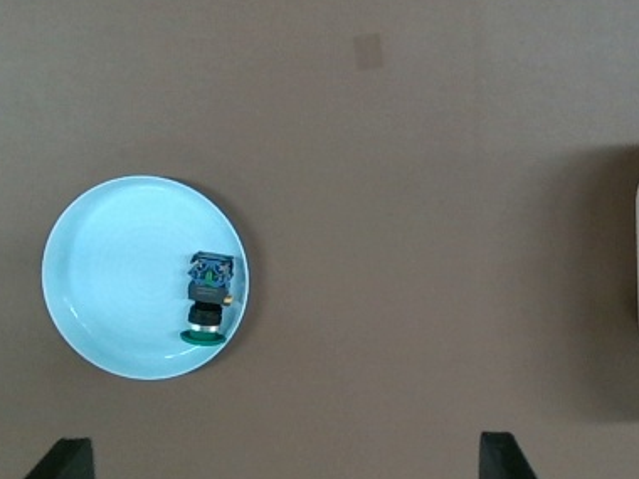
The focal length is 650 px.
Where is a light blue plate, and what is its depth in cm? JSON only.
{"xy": [121, 244], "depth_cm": 59.2}
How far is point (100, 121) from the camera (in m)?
0.583
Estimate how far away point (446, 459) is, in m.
0.609
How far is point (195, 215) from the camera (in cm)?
58.7
